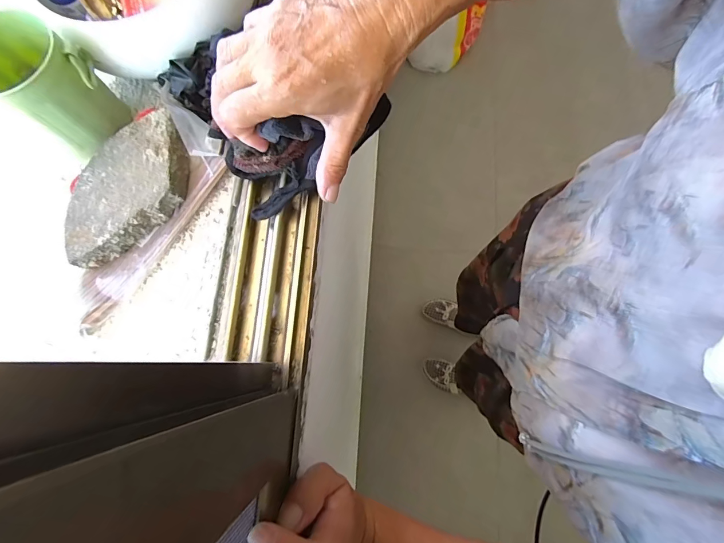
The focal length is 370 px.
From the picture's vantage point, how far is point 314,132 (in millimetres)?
290

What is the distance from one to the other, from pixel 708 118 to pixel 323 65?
0.215 meters

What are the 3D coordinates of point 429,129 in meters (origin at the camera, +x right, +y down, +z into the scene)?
(0.272, -0.576, 1.505)

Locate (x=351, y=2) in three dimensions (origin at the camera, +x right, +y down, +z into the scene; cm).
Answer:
(-0.6, -16.3, 22.5)

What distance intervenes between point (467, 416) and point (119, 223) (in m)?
1.268

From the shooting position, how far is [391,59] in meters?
0.239

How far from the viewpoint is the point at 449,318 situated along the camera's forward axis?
1.257m

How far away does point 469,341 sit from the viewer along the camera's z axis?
4.047 ft

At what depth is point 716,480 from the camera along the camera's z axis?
18.1cm

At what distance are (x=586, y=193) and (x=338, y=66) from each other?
275 millimetres

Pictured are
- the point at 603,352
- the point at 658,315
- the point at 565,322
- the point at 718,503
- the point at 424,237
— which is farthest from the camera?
the point at 424,237

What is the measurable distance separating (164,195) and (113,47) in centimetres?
12.4

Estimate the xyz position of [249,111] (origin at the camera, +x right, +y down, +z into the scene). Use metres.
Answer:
(-0.074, -0.105, 0.246)

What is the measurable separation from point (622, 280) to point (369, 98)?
0.207m

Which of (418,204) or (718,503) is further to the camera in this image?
(418,204)

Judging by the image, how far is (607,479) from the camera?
24.4 centimetres

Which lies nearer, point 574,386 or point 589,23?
point 574,386

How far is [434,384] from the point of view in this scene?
124.1 cm

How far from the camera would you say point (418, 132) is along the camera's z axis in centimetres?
150.2

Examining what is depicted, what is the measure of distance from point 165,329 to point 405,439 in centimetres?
110.7

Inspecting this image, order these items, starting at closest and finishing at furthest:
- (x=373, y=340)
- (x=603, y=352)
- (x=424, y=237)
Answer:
1. (x=603, y=352)
2. (x=373, y=340)
3. (x=424, y=237)

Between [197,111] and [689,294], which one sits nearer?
[689,294]

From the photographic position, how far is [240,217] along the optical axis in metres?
0.325
